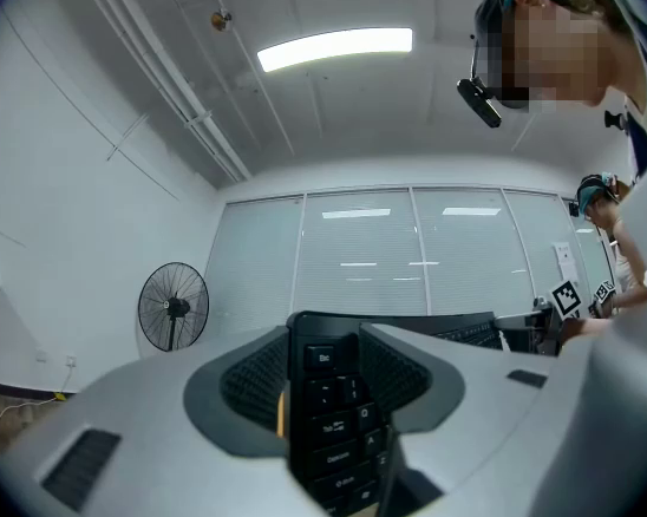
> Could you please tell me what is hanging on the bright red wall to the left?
The wall on the left is actually white, not bright red.
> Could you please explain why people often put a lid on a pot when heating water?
A lid keeps heat and steam in, so the water warms up faster.
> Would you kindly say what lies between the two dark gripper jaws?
A black keyboard is between the two dark gripper jaws.
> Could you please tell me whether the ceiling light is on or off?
The ceiling light is on.
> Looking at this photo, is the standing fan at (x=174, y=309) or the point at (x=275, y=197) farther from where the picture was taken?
the point at (x=275, y=197)
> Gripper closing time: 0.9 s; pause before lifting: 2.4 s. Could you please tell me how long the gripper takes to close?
The gripper takes 0.9 s to close.
